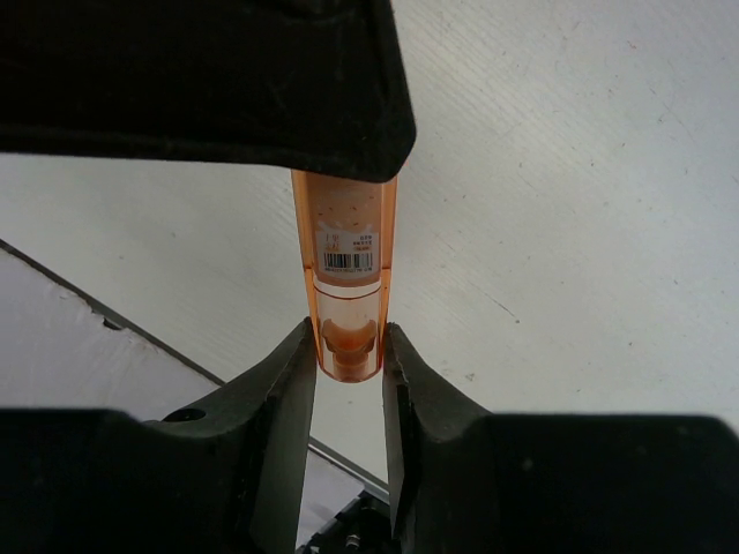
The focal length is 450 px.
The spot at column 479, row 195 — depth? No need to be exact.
250 mm

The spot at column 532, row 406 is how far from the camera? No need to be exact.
301 mm

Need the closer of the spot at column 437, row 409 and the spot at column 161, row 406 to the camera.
The spot at column 437, row 409

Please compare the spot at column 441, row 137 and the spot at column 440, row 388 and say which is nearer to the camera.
The spot at column 440, row 388

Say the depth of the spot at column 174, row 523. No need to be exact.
49 mm

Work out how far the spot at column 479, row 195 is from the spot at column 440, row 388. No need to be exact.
180 mm

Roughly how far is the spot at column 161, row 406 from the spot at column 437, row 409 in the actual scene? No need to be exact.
289 mm

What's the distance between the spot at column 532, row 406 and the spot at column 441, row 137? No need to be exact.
185 mm

